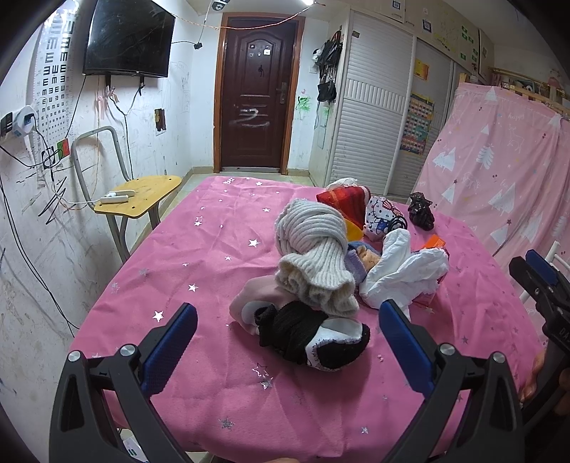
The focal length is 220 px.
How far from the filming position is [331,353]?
0.378 feet

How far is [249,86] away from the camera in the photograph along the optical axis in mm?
1989

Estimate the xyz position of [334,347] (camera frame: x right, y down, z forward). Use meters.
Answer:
(0.028, 0.060, 0.115)

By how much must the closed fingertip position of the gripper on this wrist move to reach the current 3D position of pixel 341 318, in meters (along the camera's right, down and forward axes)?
(0.037, 0.015, 0.005)

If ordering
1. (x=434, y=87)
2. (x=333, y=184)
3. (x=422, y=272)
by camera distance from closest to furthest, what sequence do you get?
(x=422, y=272) → (x=333, y=184) → (x=434, y=87)

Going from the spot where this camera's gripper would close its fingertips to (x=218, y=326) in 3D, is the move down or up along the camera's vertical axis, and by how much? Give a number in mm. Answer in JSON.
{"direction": "down", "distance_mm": 30}

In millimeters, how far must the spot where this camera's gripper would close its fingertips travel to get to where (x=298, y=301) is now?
13

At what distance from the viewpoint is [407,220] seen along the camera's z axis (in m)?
0.34

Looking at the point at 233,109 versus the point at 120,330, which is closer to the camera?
the point at 120,330

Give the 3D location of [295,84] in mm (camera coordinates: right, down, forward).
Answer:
(97, -1749, 1964)

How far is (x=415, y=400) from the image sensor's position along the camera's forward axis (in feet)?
0.36

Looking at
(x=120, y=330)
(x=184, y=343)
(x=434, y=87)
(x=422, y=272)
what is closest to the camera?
(x=184, y=343)

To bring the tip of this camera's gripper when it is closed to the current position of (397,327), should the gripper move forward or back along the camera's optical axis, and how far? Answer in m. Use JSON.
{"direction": "back", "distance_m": 0.043}

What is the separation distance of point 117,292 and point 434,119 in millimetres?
2811

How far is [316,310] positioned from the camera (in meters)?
0.14

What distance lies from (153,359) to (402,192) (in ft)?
8.91

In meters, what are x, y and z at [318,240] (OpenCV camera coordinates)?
(0.025, -0.002, 0.167)

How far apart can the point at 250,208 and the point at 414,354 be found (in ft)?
0.91

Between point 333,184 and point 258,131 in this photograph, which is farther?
point 258,131

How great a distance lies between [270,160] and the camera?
256.4 centimetres

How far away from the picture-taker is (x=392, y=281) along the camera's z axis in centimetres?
17.4

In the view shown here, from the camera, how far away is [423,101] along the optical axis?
5.337ft

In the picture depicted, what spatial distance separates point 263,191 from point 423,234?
28.2cm

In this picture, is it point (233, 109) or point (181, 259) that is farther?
point (233, 109)

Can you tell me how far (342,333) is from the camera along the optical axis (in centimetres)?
12.3

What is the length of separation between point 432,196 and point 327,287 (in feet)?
5.80

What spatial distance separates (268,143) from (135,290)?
8.465 ft
